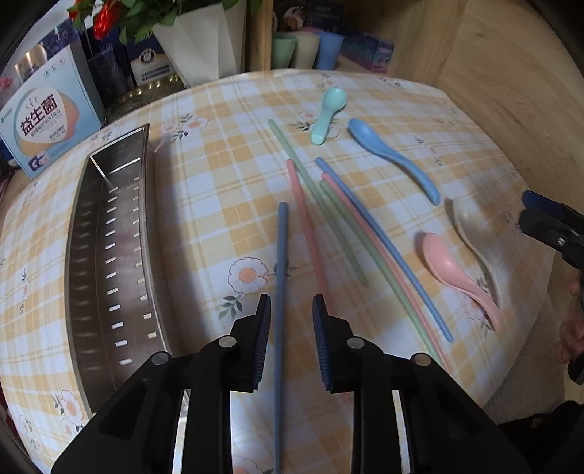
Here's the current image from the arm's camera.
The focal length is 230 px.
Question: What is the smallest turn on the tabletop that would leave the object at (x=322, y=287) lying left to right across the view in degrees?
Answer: approx. 77 degrees

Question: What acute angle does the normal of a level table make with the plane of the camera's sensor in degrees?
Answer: approx. 61 degrees

